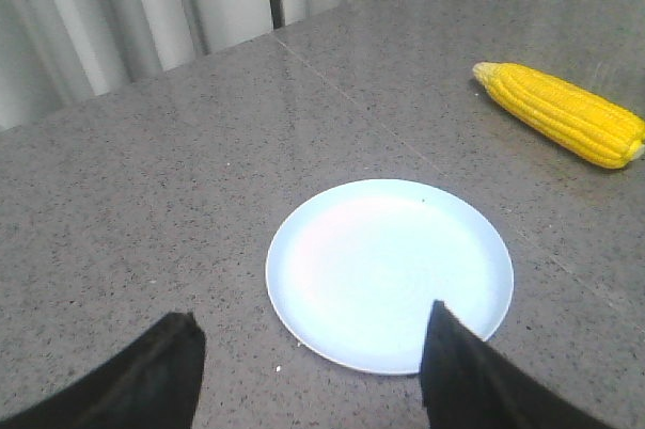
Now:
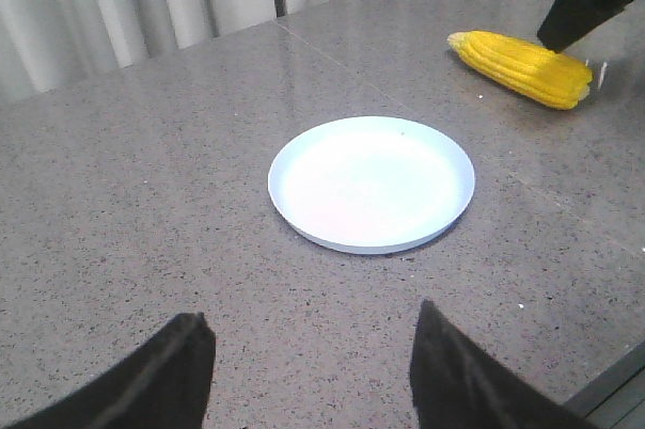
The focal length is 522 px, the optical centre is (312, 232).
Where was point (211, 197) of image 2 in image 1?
[199, 284]
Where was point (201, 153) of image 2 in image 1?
[187, 219]
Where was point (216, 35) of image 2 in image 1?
[205, 52]
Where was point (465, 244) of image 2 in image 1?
hidden
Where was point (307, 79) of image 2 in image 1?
[309, 116]
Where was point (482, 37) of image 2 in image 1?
[515, 74]
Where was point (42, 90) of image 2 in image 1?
[4, 125]
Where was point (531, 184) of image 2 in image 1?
[577, 273]
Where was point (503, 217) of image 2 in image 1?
[547, 322]
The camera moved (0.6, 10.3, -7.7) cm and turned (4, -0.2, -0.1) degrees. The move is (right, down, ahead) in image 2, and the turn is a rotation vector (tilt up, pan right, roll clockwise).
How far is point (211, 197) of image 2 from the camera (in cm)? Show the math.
Match in image 1: (199, 284)
Lens distortion: small
Without the rotation = (199, 284) rotated by (-4, 0.2, 0.1) degrees = (200, 321)
Disparity in y = 321 − 197 = 124 px
Pixels from centre = 321 − 232 = 89 px
Depth = (focal length × move down − pixels from centre × move ahead) ÷ disparity = (522 × 10.3 − 89 × (-7.7)) ÷ 124 = (5376.6 − (-685.3)) ÷ 124 = 6061.9 ÷ 124 = 48.9 cm
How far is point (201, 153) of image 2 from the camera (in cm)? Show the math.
Match in image 1: (187, 219)
Lens distortion: small
Without the rotation = (187, 219) rotated by (-4, 0.2, 0.1) degrees = (189, 255)
Disparity in y = 255 − 153 = 102 px
Pixels from centre = 255 − 232 = 23 px
Depth = (focal length × move down − pixels from centre × move ahead) ÷ disparity = (522 × 10.3 − 23 × (-7.7)) ÷ 102 = (5376.6 − (-177.1)) ÷ 102 = 5553.7 ÷ 102 = 54.4 cm
